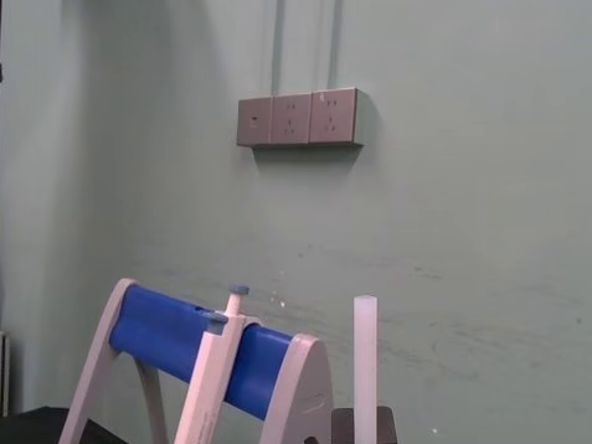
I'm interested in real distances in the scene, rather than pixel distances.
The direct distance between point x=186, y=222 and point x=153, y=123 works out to 26.4 cm.
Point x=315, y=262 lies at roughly 85.3 cm from the camera.
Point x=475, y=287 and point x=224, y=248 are 51.7 cm apart.
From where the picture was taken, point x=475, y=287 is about 67.3 cm away.
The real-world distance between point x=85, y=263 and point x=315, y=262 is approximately 77.1 cm.
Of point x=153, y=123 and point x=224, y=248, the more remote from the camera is point x=153, y=123.
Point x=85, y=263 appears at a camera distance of 134.0 cm.
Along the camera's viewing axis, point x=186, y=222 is 107.7 cm out.
